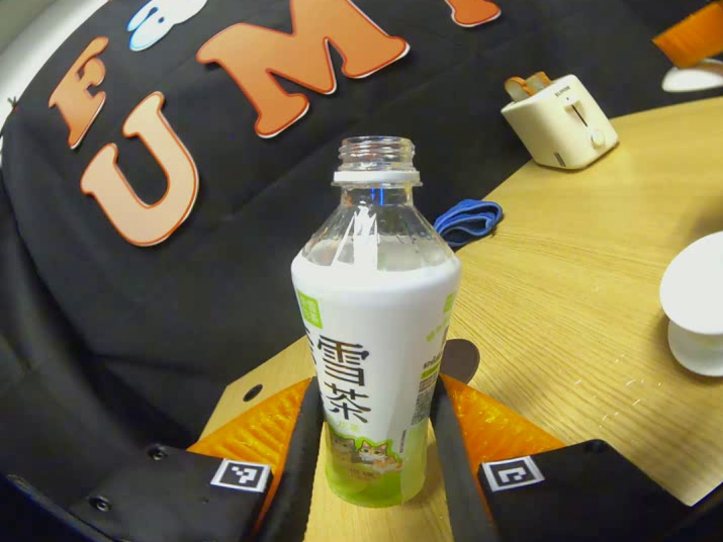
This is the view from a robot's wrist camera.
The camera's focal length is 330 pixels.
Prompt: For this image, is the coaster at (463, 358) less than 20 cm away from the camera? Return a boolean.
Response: false

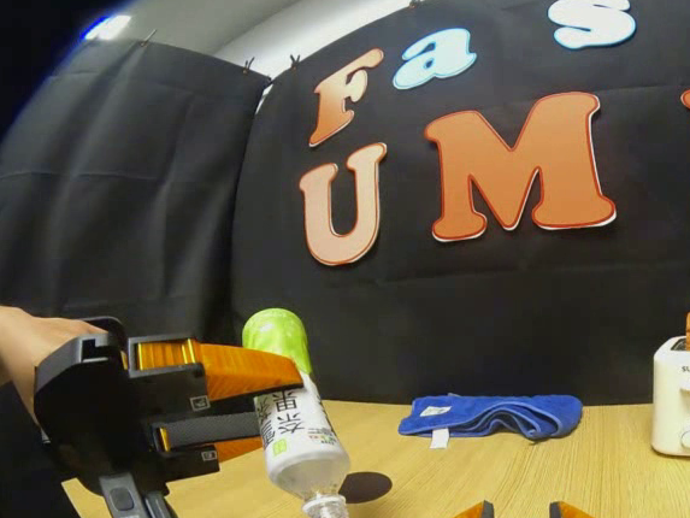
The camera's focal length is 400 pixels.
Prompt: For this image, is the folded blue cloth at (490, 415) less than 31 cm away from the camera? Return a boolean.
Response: false

